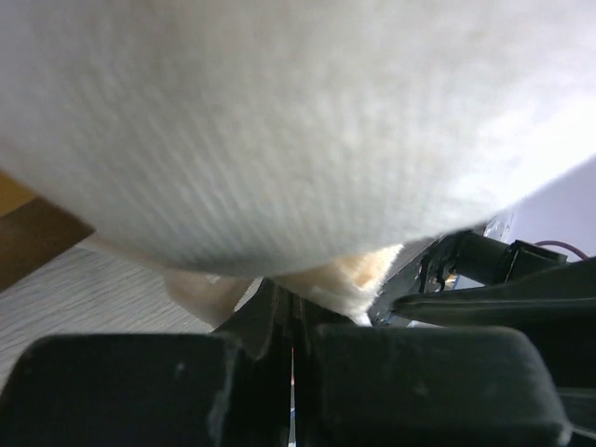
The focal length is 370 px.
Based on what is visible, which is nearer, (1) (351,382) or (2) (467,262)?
(1) (351,382)

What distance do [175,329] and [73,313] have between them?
0.06m

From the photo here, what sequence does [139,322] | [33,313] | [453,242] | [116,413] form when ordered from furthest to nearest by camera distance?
[453,242], [139,322], [33,313], [116,413]

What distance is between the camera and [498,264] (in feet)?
1.51

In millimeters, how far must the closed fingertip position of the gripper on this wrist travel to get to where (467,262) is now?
409

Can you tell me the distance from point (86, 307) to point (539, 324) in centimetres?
20.8

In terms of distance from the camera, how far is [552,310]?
0.15 meters

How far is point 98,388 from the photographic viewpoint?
3.1 cm

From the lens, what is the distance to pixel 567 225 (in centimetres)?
68.4

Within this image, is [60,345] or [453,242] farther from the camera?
[453,242]

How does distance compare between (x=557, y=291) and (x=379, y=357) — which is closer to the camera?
(x=379, y=357)

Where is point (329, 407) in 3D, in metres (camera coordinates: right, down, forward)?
(0.003, 0.016, 0.032)

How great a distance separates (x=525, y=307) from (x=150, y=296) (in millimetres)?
174

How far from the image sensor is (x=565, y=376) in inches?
6.41

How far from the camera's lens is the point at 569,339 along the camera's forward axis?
166 millimetres

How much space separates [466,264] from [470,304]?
1.205 ft

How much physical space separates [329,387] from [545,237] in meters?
0.84

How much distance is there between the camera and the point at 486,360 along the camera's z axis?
33mm

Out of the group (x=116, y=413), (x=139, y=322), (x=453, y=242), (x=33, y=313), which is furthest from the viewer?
(x=453, y=242)

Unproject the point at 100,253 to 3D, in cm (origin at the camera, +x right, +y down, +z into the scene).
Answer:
(-8.7, 1.2, 15.8)

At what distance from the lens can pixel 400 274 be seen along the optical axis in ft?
1.34

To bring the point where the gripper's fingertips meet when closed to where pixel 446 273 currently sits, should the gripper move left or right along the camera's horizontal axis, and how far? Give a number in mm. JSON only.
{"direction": "right", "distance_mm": 207}

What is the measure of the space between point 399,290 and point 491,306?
269 millimetres

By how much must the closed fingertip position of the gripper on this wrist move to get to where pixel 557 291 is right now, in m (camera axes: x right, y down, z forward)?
(0.112, 0.010, 0.003)

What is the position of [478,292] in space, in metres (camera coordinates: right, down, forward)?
(0.077, 0.029, 0.157)

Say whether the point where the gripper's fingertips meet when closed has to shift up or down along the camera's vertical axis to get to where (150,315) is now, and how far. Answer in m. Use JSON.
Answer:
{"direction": "down", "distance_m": 0.028}

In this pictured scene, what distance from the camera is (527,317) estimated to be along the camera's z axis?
0.16 meters
